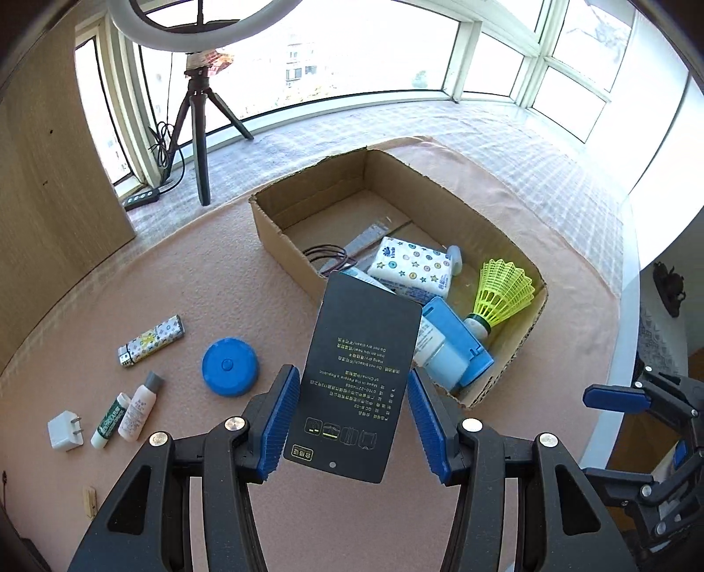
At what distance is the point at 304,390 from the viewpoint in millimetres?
121

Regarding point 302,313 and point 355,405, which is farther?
point 302,313

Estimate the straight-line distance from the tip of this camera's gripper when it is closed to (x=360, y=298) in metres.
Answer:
0.036

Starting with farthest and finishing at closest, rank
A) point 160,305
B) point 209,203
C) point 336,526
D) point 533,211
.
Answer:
point 533,211
point 209,203
point 160,305
point 336,526

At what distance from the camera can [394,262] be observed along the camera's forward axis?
0.241 meters

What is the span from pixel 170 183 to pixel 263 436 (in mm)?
446

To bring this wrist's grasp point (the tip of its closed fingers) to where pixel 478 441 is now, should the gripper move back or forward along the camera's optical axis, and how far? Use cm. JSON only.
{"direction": "back", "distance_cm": 6.4}

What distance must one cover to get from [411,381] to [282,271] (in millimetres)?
191

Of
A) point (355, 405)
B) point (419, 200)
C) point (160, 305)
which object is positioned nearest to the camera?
point (355, 405)

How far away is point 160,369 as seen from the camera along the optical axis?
0.658 feet

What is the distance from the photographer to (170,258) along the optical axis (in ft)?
0.859

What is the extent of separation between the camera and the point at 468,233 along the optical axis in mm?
268

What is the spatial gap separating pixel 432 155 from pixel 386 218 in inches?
8.79

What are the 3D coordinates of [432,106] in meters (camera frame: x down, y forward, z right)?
(-0.553, 0.605, 0.225)

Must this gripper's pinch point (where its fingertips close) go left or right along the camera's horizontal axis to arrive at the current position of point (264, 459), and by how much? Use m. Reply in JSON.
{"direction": "left", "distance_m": 0.026}

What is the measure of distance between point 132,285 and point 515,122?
1.167m

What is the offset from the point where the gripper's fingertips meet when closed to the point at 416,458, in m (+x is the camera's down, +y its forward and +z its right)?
(0.093, 0.058, 0.051)

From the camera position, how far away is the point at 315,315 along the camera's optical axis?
0.245 metres

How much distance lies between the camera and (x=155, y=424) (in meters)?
0.174

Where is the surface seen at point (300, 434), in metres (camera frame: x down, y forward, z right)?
(0.063, 0.116, -0.025)

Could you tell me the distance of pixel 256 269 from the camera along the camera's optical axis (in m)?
0.265

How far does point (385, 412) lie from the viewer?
11.8 centimetres

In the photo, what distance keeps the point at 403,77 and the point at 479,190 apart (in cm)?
48.7

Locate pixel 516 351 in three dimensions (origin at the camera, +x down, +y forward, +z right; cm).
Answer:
(3.8, 17.2, 12.1)

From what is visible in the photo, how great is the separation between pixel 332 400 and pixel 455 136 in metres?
0.617

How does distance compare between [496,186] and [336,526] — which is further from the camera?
[496,186]

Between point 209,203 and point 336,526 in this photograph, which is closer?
point 336,526
